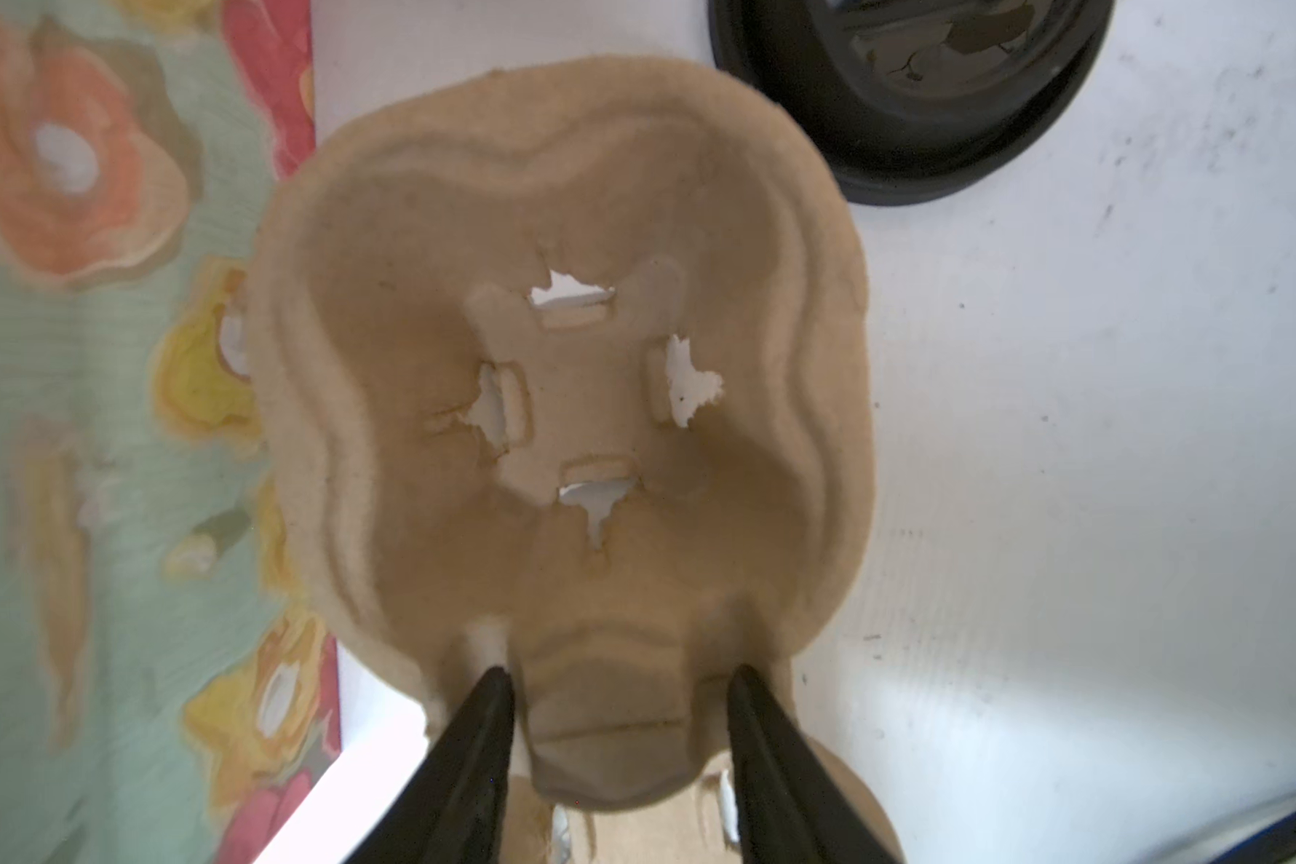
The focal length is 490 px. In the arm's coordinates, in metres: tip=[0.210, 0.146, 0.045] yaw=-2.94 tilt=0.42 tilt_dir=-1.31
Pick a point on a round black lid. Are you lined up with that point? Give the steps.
Round black lid: at (909, 89)
Spot straight below the gripper: (615, 694)
Error right in the image ≈ 0.062 m
Error up in the image ≈ 0.114 m
Image right, in the arm's axes = (cos(yaw), sin(yaw)) = (cos(-2.94), sin(-2.94)) = (-0.980, -0.200)
Image up, in the arm's axes = (-sin(yaw), cos(yaw)) = (0.200, -0.980)
Move = error right * image right + error up * image up = 0.062 * (-0.980, -0.200) + 0.114 * (0.200, -0.980) = (-0.038, -0.124) m
New position = tip + move = (0.210, 0.146) + (-0.038, -0.124) = (0.172, 0.022) m
Distance to move = sqrt((-0.038)^2 + (-0.124)^2) = 0.130 m
Lined up (within 0.02 m)? 0.130 >= 0.02, so no
